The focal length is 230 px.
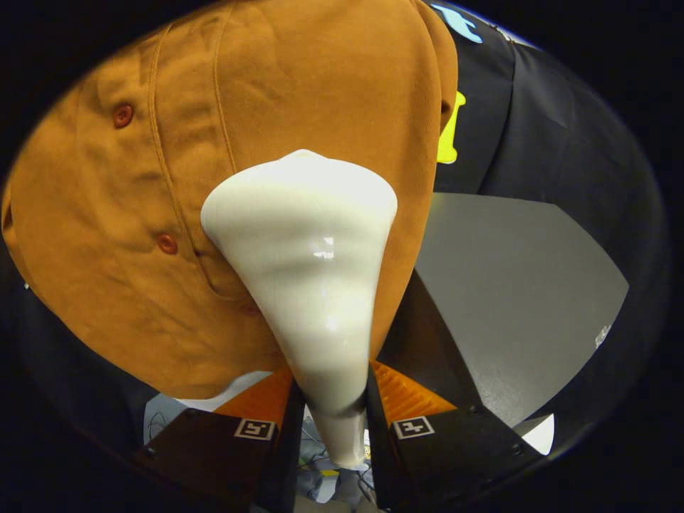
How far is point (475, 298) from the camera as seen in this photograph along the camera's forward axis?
6.75 inches

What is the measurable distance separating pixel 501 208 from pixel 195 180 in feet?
1.291

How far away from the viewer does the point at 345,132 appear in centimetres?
10.9

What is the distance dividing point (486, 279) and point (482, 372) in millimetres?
103

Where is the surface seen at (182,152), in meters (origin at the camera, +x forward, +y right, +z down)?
(0.088, -0.082, -0.064)

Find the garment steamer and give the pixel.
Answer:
[308, 285]

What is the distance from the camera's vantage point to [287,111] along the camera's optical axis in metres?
0.095

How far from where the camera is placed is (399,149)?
12.1 cm

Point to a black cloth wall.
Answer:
[551, 129]

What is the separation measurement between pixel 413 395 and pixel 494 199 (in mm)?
374

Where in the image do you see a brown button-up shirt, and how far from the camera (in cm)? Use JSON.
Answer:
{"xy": [172, 178], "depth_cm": 9.2}

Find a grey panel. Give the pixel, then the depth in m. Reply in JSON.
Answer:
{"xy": [516, 285], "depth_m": 0.183}

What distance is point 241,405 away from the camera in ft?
0.257

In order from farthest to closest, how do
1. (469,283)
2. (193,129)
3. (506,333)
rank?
(469,283)
(506,333)
(193,129)

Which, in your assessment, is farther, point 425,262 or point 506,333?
point 425,262

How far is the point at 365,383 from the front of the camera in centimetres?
11.0

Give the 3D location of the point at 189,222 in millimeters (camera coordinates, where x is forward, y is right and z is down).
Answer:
(107, -83, -22)

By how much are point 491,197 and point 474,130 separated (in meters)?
0.520

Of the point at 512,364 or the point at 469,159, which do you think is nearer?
the point at 512,364

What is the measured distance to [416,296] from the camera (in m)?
0.194

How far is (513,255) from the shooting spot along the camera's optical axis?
218 millimetres
